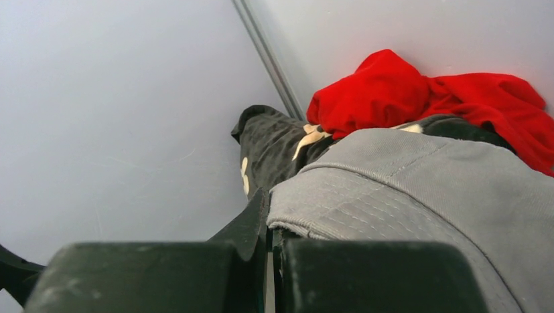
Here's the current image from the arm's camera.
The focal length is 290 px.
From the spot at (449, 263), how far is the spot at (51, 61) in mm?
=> 774 millimetres
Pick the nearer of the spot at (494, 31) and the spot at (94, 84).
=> The spot at (494, 31)
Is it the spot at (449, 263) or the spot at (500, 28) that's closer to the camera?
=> The spot at (449, 263)
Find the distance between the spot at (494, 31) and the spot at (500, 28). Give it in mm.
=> 6 millimetres
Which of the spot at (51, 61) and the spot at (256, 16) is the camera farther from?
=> The spot at (256, 16)
